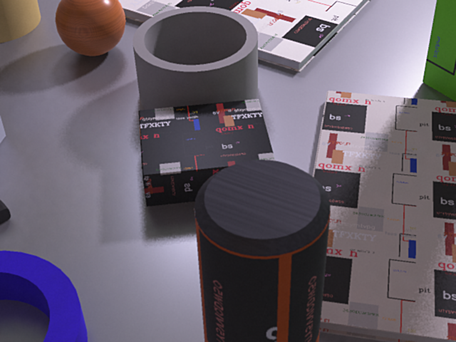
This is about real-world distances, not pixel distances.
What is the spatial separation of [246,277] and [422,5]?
1.530 feet

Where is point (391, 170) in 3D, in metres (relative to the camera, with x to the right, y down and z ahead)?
(0.107, 0.000, 0.484)

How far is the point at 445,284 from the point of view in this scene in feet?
1.346

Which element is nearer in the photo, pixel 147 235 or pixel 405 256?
pixel 405 256

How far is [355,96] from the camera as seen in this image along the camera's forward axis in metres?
0.548

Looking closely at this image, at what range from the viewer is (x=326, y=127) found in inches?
20.51

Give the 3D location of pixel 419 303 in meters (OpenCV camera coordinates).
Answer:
(0.104, 0.072, 0.401)

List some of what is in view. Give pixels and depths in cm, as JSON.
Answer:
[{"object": "ball", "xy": [90, 25], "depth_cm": 57.9}]

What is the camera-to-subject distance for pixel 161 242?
1.486ft

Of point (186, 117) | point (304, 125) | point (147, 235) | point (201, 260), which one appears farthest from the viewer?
point (304, 125)

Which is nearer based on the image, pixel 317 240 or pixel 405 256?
pixel 317 240

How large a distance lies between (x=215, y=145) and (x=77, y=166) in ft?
0.334

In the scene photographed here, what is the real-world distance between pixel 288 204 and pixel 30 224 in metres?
0.239

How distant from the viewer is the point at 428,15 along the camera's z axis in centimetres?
65.4

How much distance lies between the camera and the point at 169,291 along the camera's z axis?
0.424 metres

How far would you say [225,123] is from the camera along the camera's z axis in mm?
497

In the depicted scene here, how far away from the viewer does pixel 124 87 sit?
1.906 feet

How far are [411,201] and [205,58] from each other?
0.222 metres
